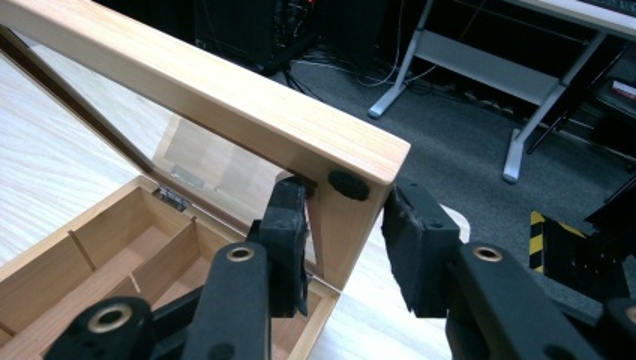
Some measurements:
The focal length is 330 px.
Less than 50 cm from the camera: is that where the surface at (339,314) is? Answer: yes
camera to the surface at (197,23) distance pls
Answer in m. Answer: 1.617 m
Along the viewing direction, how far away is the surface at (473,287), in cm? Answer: 6.0 cm
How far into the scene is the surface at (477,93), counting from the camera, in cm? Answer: 216.5 cm
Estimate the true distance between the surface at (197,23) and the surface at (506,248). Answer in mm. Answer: 1748 mm
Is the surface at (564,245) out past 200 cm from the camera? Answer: no
